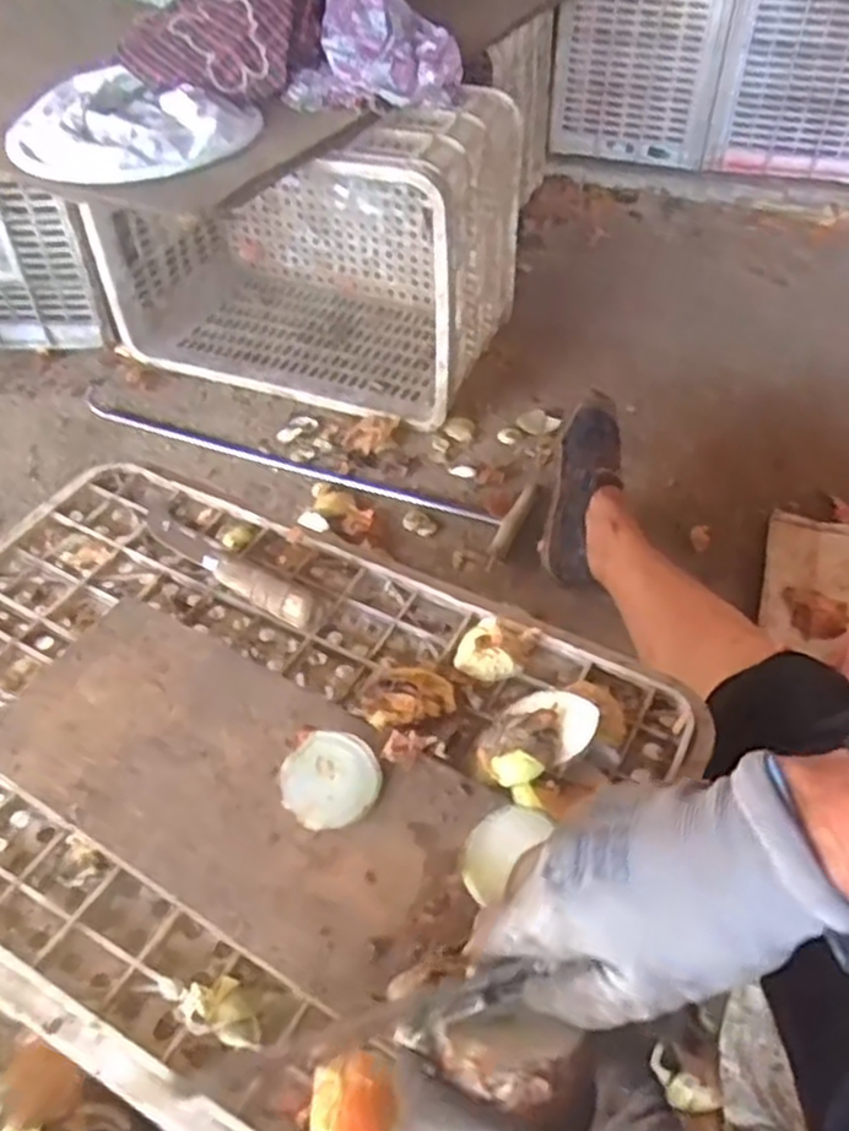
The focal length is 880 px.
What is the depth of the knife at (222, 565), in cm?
60.7
